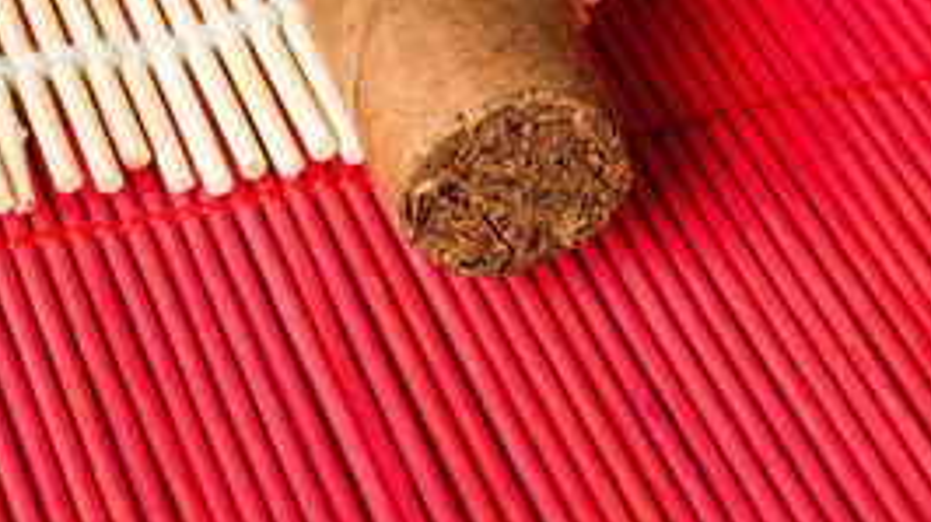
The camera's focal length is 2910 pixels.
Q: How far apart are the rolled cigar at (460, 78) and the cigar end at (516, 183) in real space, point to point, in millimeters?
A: Approx. 11 millimeters.
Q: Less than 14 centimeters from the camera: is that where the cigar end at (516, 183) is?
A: No.
